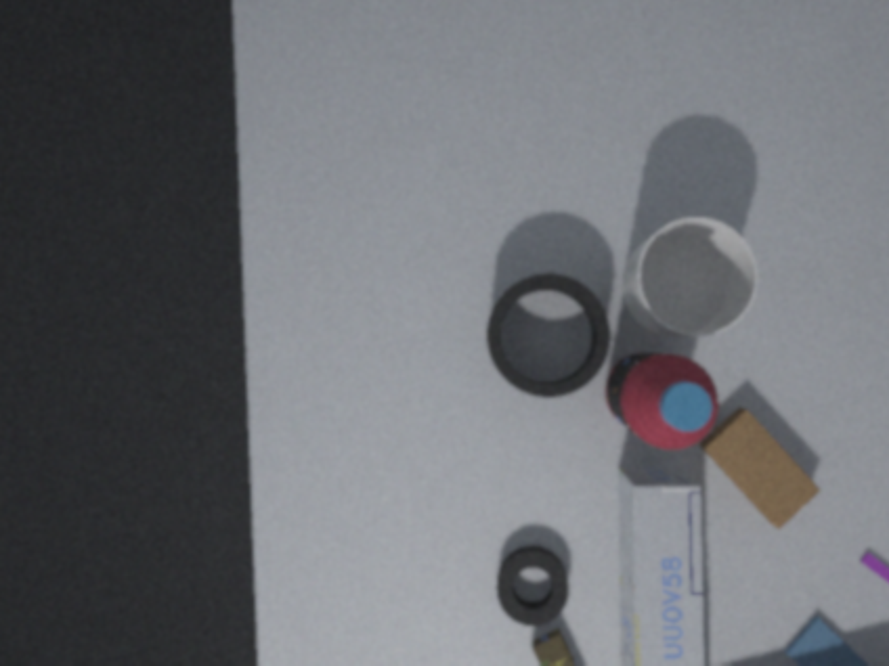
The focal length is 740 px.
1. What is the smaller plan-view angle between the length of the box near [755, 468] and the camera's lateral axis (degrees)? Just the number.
48
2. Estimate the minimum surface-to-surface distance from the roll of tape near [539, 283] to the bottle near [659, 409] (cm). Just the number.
1.3
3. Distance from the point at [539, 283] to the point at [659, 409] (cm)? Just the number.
14.7
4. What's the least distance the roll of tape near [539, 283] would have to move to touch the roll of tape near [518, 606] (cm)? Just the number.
12.4
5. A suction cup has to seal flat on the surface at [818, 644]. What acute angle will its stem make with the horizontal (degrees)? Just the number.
90
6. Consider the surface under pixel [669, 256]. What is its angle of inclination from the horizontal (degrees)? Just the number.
0
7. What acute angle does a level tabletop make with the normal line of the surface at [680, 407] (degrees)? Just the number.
90
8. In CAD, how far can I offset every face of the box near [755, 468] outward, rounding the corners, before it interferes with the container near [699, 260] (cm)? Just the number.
7.0
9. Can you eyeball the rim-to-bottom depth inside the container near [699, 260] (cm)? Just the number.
7.4
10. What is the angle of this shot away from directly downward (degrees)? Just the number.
5
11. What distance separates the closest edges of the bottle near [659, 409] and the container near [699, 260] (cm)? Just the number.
1.7
